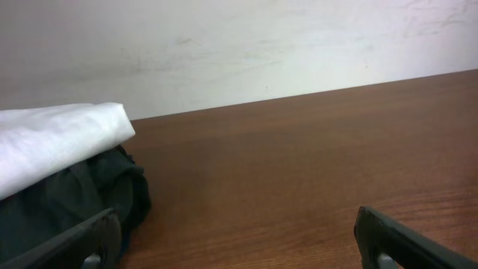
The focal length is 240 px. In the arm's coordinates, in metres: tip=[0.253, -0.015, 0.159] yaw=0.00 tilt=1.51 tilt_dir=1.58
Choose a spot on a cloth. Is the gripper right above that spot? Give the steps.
Cloth: pixel (55, 135)
Spot straight below the gripper: below the image
Offset right in the image ≈ -0.169 m
Offset up in the image ≈ 0.122 m
Image right, in the arm's axes = (cos(yaw), sin(yaw)) = (cos(0.00), sin(0.00)) = (1.000, 0.000)
Image up, in the arm's axes = (-sin(yaw), cos(yaw)) = (0.000, 1.000)
Move = offset right * image right + offset up * image up = -0.169 * (1.000, 0.000) + 0.122 * (0.000, 1.000) = (-0.169, 0.122) m
New position = tip + move = (0.253, -0.015) + (-0.169, 0.122) = (0.084, 0.107) m
Length of the move = sqrt((-0.169)^2 + 0.122^2) = 0.208 m
Lined up (within 0.02 m)? 0.208 >= 0.02, so no
